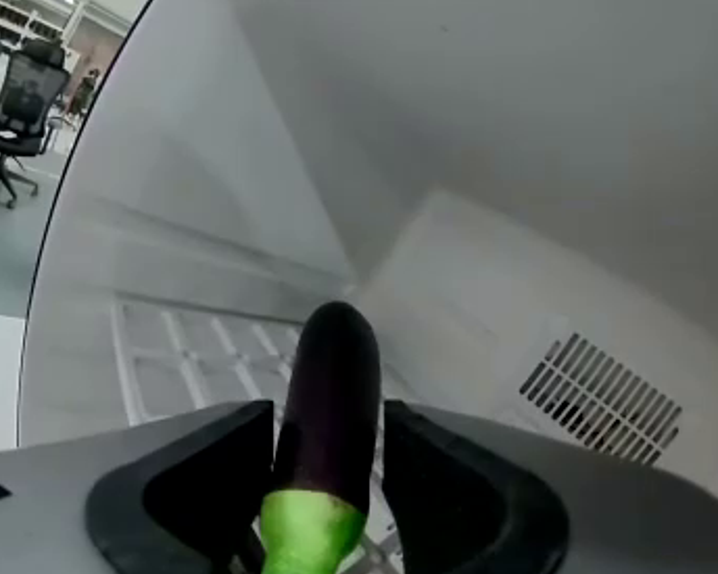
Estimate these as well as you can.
Looking at this photo, what's the depth of the vent grille (mm)?
Answer:
approx. 147 mm
